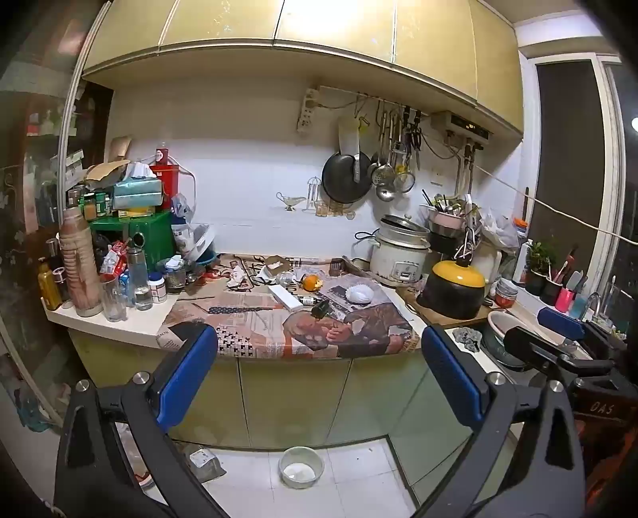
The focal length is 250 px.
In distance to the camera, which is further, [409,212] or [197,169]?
[409,212]

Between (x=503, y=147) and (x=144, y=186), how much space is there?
64.07 inches

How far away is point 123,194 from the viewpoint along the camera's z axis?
0.63 m

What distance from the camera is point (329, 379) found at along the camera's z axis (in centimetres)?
68.7

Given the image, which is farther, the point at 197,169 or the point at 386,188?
the point at 386,188

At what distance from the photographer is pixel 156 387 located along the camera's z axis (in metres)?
0.06

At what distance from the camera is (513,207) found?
92.5 centimetres

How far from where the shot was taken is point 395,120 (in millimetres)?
895

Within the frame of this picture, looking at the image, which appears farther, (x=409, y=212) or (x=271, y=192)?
(x=409, y=212)

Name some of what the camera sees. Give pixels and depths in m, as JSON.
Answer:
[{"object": "small dark bottle", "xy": [307, 301], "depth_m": 0.785}, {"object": "small bowl", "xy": [301, 466], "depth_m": 0.791}, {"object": "newspaper-covered counter", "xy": [255, 327], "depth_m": 0.646}, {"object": "white paper cup liner", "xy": [360, 294], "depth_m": 0.825}, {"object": "yellow-lidded black pot", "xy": [453, 289], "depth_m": 0.747}, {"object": "rice cooker", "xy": [399, 255], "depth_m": 0.935}]

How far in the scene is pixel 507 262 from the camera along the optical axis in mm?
905

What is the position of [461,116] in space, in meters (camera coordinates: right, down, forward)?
(0.646, -0.644, 0.850)

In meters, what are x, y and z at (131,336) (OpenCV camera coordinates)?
(-0.518, 0.220, 0.501)

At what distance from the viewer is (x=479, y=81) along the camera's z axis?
0.65m

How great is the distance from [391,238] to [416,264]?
0.15 meters

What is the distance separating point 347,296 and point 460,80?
3.116 feet

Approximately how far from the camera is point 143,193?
2.232ft

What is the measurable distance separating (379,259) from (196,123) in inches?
37.80
